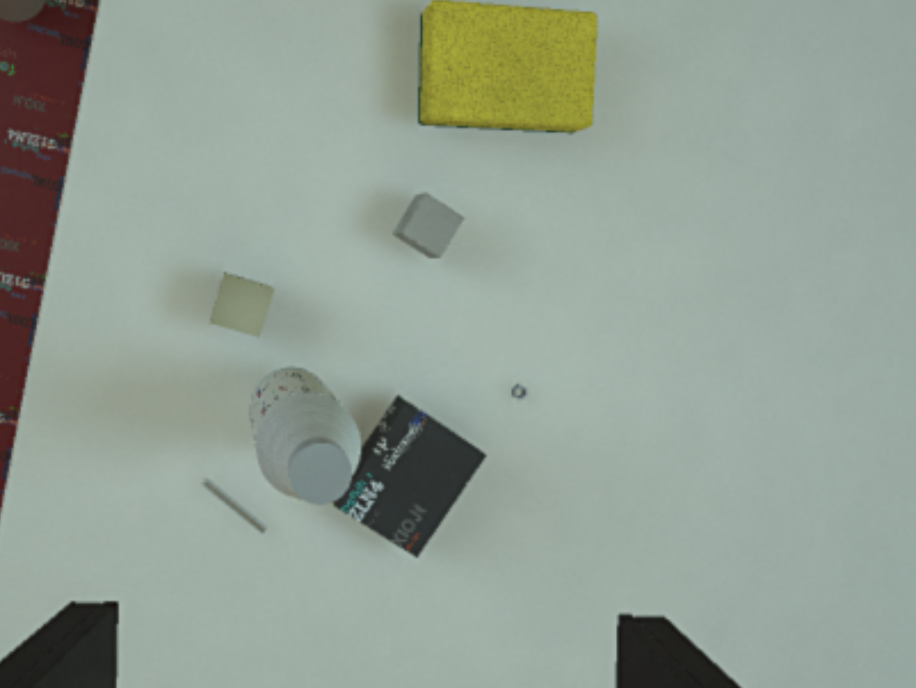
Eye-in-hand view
Forward gap along the tool axis between gripper tips and the bottle located at (x=302, y=433)? Use centimetres.
28.1 cm.
Relative to my gripper, is the bottle located at (x=302, y=433) on the left or the right?
Left.
from the fingertips, is the block located at (x=240, y=305) under 19 cm away
No.
wrist camera vertical offset from the gripper's centerline to the bottle located at (x=302, y=433)
Use centimetres.
0.6 cm up.
Distance from the end of the fingers to the block located at (x=428, y=225), please. Use centimetres.
42.4 cm.
How close are the fingertips to the box located at (x=410, y=476), distance-wise? Use centimetres.
42.4 cm.
How do I reposition the tool tip sideways and up or down so it's aimed at the surface at (x=414, y=243)? Use centimetres.
2.7 cm to the right and 11.7 cm up.
